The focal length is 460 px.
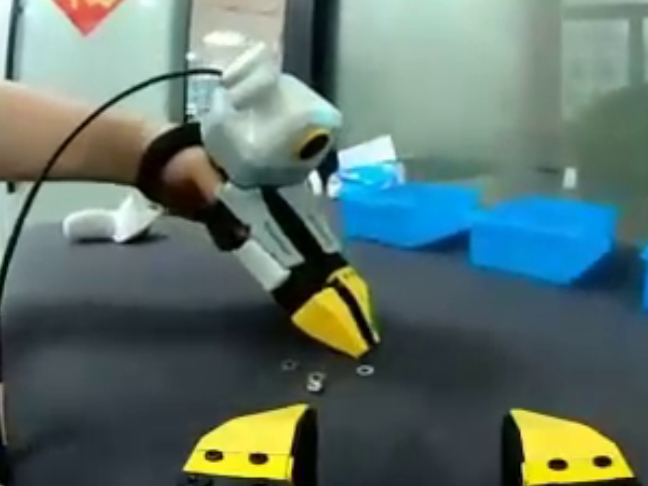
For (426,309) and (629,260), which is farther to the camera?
(629,260)

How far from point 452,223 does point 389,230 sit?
0.09 meters

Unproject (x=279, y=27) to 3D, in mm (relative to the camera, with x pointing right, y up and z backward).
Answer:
(-157, 654, -1293)

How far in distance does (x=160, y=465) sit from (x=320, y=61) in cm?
95.8

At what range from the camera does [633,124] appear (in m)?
0.51

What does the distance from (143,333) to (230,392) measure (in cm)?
10.6

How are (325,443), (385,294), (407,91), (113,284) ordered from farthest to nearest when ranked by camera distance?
(407,91)
(113,284)
(385,294)
(325,443)

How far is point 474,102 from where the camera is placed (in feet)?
2.37

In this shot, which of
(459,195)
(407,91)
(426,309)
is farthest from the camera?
(407,91)

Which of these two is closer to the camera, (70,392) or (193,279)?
(70,392)

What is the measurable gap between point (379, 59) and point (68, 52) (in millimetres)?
1323

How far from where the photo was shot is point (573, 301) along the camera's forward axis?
0.34m

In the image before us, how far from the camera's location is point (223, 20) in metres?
1.55

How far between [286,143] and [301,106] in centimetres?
2.3

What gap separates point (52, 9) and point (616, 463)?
1972mm

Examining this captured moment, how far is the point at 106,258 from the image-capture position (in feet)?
1.63

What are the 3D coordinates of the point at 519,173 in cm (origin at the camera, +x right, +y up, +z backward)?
(31.4, 11.0, -68.3)

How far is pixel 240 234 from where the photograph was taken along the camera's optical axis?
0.27m

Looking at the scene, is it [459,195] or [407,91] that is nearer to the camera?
[459,195]

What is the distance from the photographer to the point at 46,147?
0.27m

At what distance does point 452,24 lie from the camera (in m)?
0.72

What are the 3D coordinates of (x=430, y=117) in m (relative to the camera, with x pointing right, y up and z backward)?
(0.195, 0.231, -0.805)

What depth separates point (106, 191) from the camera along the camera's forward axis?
5.606 feet
